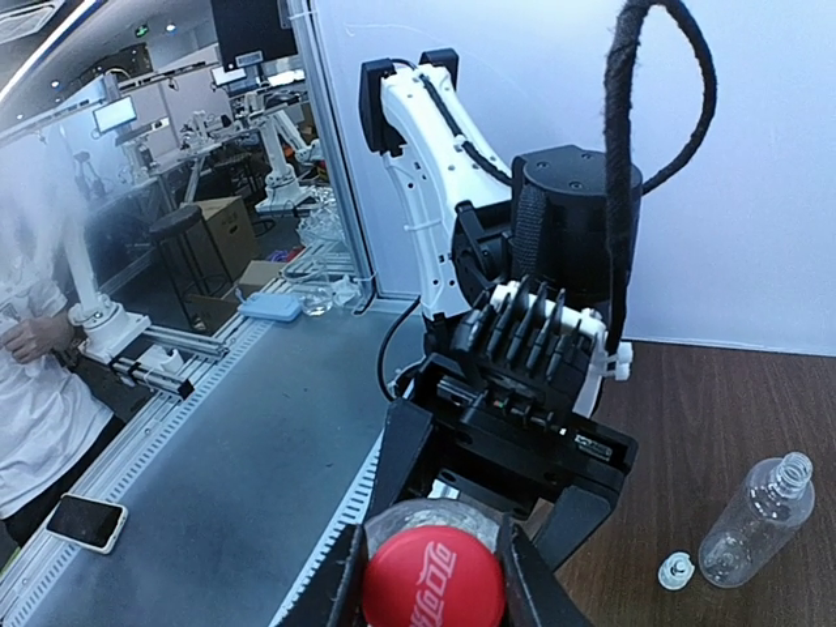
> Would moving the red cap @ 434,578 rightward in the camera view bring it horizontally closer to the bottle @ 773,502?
yes
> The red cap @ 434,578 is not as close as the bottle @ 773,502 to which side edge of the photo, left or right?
right
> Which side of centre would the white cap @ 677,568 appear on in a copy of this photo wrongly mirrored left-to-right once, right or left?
left
